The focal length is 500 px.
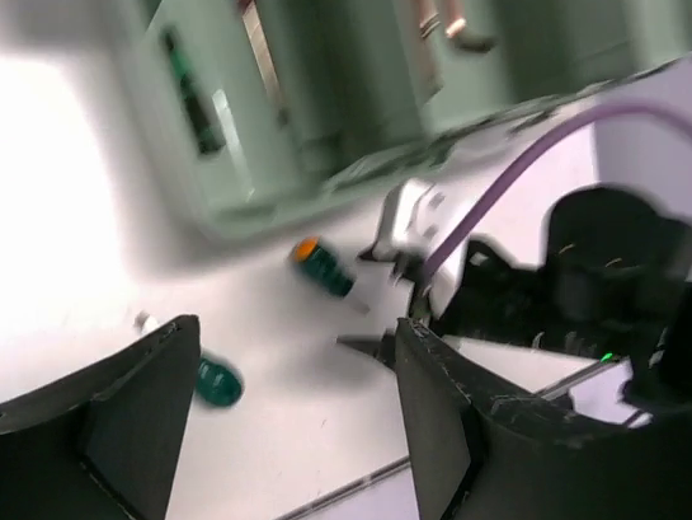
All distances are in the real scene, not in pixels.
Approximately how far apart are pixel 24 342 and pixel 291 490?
248mm

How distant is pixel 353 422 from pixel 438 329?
0.606 feet

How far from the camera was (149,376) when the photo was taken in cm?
10.4

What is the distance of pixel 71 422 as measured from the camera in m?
0.07

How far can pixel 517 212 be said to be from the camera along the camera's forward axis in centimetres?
61.1

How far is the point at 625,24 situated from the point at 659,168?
0.46 m

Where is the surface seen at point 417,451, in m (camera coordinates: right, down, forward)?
(0.017, 0.046, 0.118)

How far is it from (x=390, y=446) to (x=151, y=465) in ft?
1.38

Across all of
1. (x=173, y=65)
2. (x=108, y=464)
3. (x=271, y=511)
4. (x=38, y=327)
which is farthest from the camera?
(x=271, y=511)

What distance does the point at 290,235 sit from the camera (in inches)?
17.00

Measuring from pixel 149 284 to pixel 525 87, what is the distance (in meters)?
0.32

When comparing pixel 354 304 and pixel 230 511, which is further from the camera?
pixel 354 304

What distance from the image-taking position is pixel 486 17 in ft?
1.26

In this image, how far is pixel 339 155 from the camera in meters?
0.46

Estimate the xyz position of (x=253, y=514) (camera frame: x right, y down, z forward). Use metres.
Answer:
(-0.078, 0.213, 0.406)

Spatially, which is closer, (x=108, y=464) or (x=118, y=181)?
(x=108, y=464)

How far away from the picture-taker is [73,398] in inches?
3.23

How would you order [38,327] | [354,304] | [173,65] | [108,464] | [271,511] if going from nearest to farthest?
[108,464] → [38,327] → [173,65] → [271,511] → [354,304]

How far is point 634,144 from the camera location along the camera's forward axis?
0.73 metres

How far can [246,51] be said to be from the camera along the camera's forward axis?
0.41 m

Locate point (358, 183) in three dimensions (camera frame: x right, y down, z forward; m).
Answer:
(0.009, -0.057, 0.375)

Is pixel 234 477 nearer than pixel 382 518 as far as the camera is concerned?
Yes

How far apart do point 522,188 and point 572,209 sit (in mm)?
365
